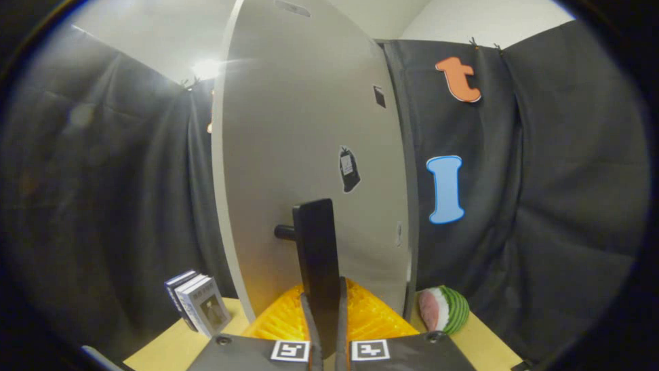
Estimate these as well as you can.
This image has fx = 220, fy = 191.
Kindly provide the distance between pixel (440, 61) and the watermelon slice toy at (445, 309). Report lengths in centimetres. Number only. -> 93.5
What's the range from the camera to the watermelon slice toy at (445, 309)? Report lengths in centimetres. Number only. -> 36.5
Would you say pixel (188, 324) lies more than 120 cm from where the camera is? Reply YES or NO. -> NO.
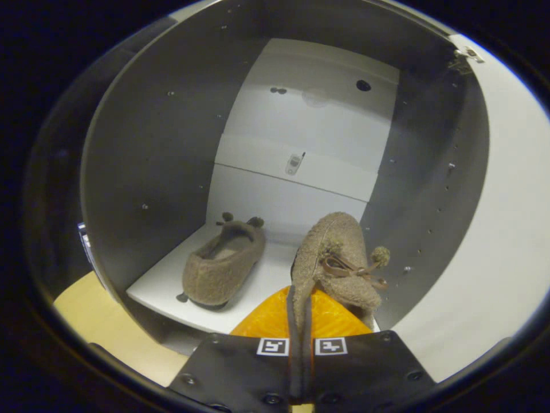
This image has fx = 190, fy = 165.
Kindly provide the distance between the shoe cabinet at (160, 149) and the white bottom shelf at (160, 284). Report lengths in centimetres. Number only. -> 18.7
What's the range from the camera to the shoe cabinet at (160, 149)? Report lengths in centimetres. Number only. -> 19.3
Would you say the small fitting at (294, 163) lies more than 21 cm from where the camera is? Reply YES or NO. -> YES.
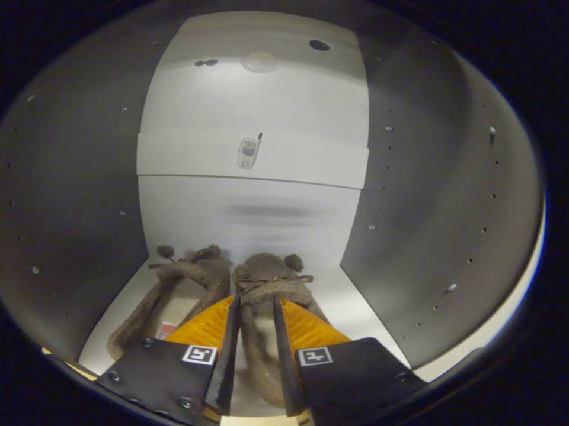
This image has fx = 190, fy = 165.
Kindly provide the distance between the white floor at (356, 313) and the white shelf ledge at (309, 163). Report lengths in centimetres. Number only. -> 25.1
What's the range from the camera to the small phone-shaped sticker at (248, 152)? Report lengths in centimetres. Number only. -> 26.1
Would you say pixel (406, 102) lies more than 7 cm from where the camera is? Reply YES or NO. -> YES.
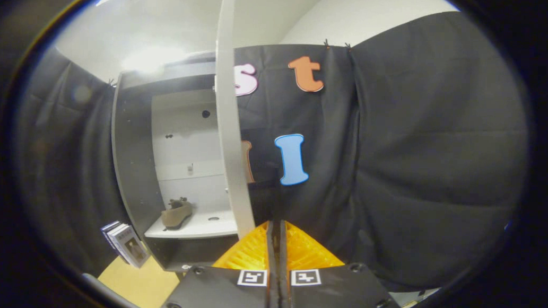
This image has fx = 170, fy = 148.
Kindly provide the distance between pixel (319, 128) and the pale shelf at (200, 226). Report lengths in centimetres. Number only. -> 70.2
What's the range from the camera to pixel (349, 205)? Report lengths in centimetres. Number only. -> 87.0
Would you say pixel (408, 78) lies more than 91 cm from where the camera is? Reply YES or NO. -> NO.
